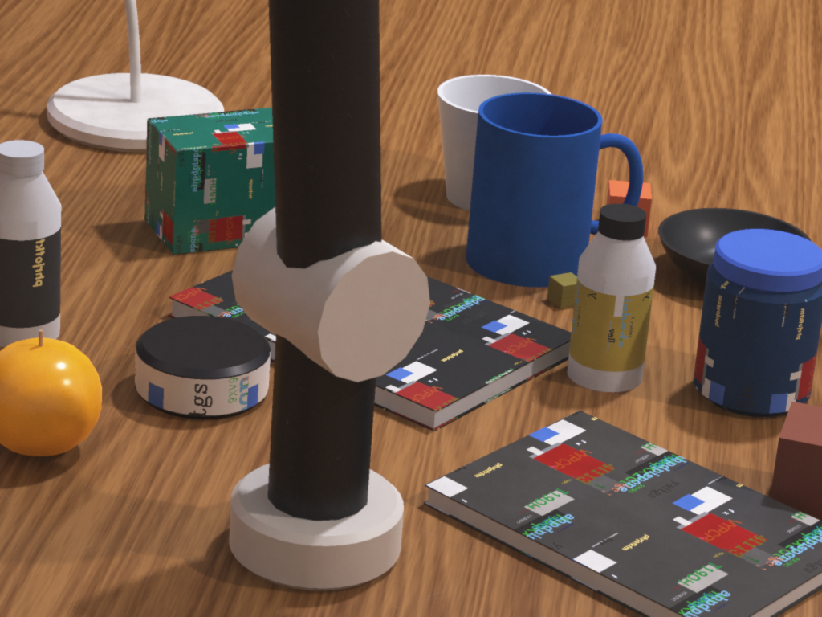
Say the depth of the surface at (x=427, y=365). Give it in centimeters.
It's roughly 161 centimeters from the lens.
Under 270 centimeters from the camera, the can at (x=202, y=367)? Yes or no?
yes
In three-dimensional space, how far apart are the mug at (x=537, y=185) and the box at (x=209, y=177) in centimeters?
23 centimeters or so.
